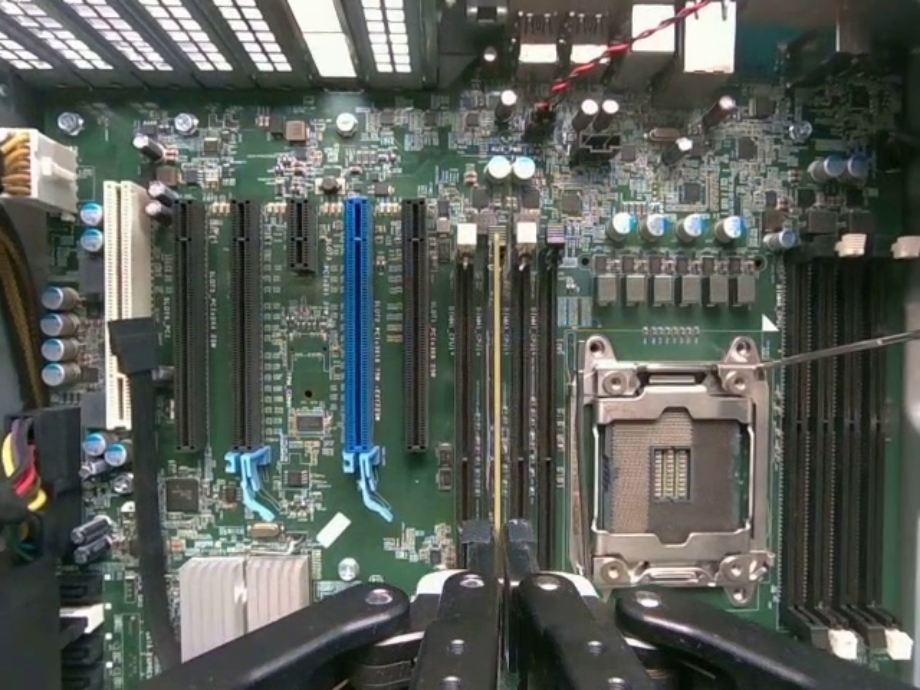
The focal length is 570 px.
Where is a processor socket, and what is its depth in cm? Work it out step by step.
Location: (679, 430)
Edge pixels: (673, 363), (680, 586)
Span in the image = sqrt((680 - 673)^2 + (586 - 363)^2) = 223 px
Physical span: about 8.3 cm
Depth = focal length * physical span / span in the image = 570 * 8.3 / 223 = 21.2 cm
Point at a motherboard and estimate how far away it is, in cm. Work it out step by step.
Location: (439, 309)
Edge pixels: (53, 393), (898, 369)
Span in the image = sqrt((898 - 53)^2 + (393 - 369)^2) = 845 px
Physical span: about 31.9 cm
Depth = focal length * physical span / span in the image = 570 * 31.9 / 845 = 21.5 cm
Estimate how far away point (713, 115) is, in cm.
20.6
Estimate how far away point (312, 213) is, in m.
0.20
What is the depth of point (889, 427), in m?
0.22
